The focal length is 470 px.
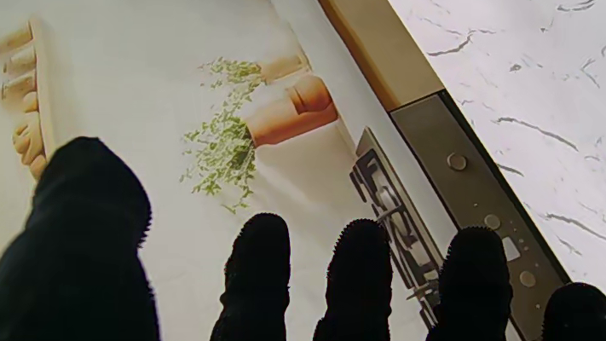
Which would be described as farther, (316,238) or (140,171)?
(140,171)

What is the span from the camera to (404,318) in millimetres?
515

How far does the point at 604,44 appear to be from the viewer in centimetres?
22.7

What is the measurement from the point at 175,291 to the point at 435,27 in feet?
1.452

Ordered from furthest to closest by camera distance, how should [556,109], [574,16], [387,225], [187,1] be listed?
1. [187,1]
2. [387,225]
3. [556,109]
4. [574,16]

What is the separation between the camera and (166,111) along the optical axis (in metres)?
0.771

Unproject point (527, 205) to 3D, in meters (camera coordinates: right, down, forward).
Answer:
(0.192, 0.030, 0.382)

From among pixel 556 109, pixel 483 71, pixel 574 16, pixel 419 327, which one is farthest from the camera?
pixel 419 327

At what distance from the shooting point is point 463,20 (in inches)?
14.57

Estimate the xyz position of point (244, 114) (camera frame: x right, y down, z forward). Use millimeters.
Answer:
(-86, -82, 731)

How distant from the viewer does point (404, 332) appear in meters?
0.507

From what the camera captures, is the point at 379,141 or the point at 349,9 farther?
the point at 349,9

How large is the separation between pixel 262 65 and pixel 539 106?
531mm

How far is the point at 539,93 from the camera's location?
30.0 cm

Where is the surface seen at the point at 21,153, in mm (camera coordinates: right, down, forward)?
(-451, -24, 802)

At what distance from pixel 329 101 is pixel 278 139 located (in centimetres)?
9.4

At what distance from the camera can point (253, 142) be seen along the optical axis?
699 millimetres

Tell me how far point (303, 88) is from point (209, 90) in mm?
154

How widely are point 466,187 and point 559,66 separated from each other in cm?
32.3

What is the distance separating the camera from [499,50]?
330mm

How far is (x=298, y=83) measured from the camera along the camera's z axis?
737 millimetres

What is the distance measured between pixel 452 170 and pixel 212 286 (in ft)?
1.129
